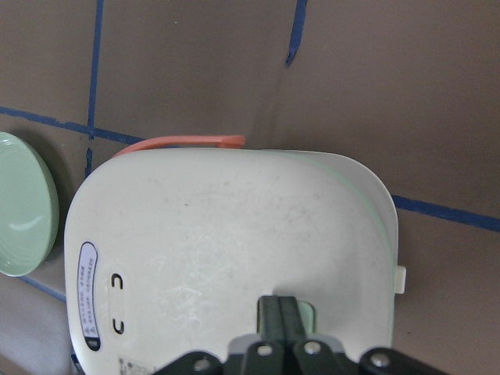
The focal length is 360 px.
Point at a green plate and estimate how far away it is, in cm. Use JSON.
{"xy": [28, 193], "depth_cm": 50.0}
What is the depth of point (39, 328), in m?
0.534
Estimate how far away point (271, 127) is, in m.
0.343
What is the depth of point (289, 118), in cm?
33.4
